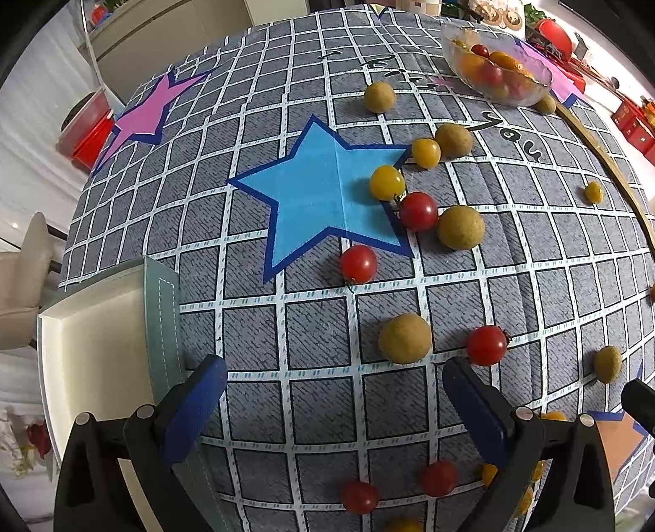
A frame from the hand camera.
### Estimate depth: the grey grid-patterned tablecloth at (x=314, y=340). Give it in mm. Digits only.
134

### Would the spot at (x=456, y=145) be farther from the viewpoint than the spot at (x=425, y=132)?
No

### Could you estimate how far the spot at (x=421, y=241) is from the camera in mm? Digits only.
144

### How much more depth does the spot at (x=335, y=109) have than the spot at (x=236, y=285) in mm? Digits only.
39

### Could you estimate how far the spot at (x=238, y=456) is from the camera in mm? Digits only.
116

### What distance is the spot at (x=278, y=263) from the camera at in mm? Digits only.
151

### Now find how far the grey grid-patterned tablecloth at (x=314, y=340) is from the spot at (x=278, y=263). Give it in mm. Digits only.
50

